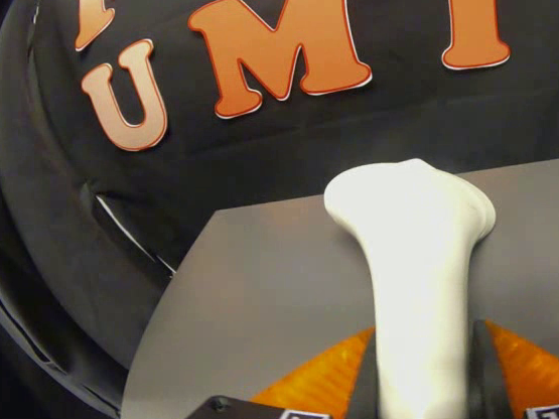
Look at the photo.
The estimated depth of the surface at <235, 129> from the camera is 30 in.
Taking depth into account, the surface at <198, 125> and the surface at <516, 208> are 29 in apart.
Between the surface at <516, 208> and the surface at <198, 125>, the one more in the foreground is the surface at <516, 208>.
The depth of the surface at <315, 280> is 9 in.
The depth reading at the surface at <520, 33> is 19 in.
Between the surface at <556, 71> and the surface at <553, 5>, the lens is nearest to the surface at <553, 5>.
